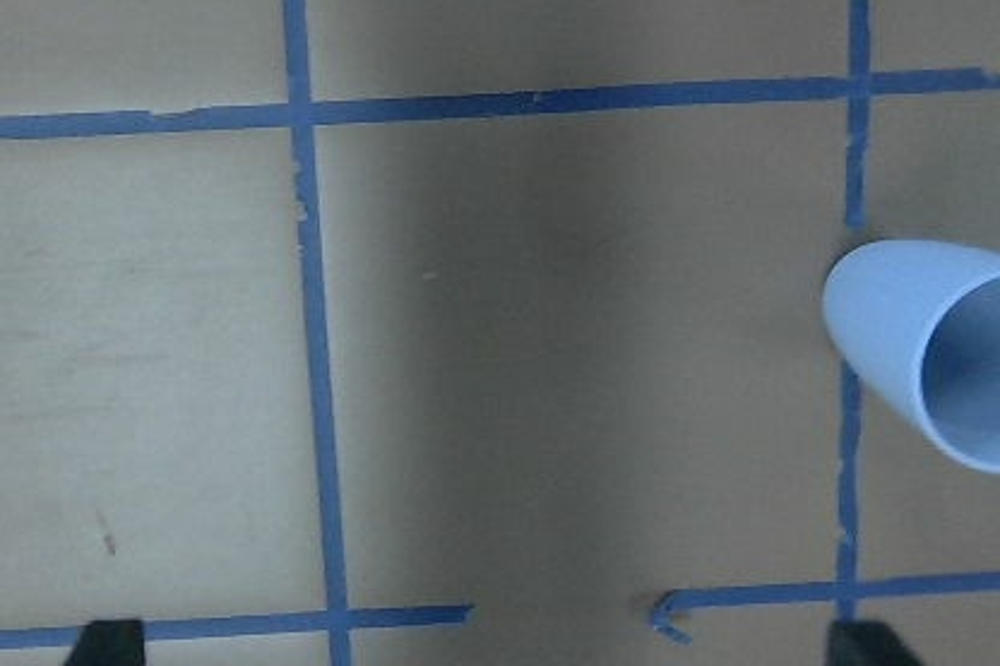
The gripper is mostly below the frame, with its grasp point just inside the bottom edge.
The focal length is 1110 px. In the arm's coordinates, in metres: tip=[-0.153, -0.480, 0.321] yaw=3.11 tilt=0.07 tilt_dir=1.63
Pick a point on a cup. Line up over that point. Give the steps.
Cup: pixel (979, 325)
Where the gripper would land: (418, 236)
Gap right in the picture ≈ 0.234 m
Gap up in the picture ≈ -0.040 m
Picture right, in the arm's axes = (cos(yaw), sin(yaw)) = (cos(3.11), sin(3.11)) = (-1.000, 0.032)
Picture up, in the arm's axes = (-sin(yaw), cos(yaw)) = (-0.032, -1.000)
Move = gap right · picture right + gap up · picture up = 0.234 · (-1.000, 0.032) + (-0.040) · (-0.032, -1.000) = (-0.233, 0.047) m
Goal = tip + move = (-0.153, -0.480) + (-0.233, 0.047) = (-0.386, -0.433) m
Length of the move = √((-0.233)² + 0.047²) = 0.238 m
Already lined up (within 0.02 m)? 0.238 ≥ 0.02, so no
